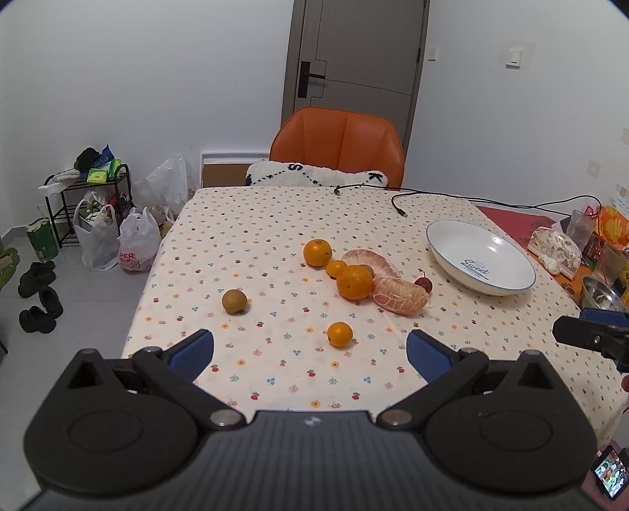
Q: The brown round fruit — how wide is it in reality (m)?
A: 0.030 m
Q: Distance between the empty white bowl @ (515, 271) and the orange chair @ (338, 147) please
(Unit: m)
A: 0.793 m
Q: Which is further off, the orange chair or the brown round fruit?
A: the orange chair
